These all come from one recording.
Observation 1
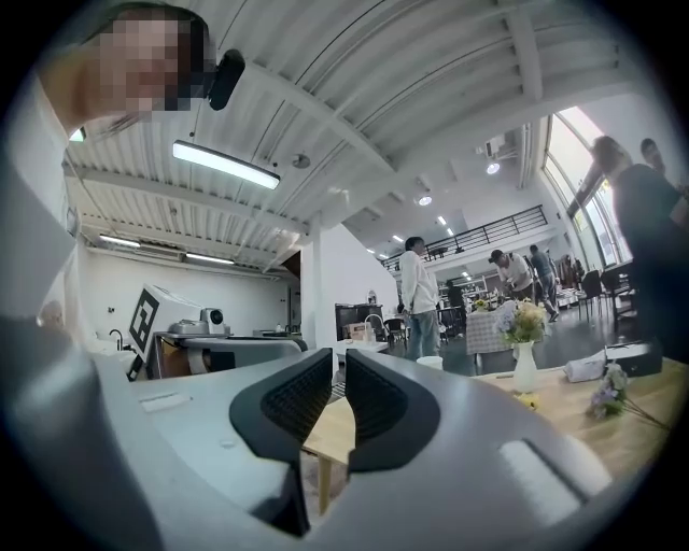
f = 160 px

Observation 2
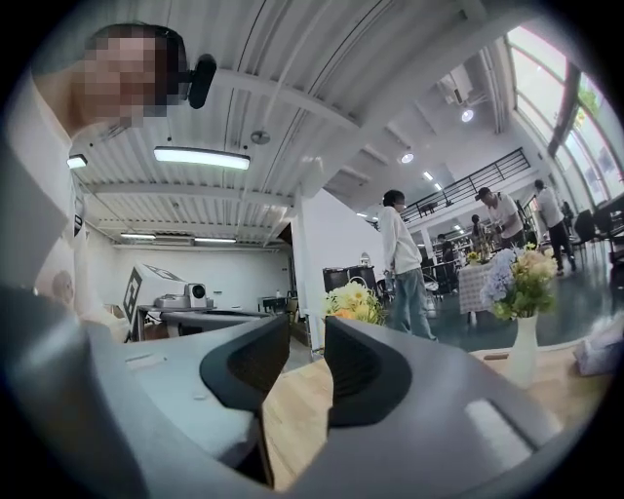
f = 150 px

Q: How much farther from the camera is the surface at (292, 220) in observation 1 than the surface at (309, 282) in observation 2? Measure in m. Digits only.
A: 0.6
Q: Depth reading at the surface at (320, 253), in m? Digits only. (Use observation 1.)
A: 2.6
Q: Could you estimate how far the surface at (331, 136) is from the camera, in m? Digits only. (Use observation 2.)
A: 1.7
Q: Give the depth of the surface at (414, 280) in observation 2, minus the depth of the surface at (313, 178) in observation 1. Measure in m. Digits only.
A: -0.9
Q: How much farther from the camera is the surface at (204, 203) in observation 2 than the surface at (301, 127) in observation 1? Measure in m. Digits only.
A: 1.4
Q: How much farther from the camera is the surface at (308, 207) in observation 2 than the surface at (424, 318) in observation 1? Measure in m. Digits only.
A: 1.2
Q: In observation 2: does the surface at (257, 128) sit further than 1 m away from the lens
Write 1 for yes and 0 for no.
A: 1
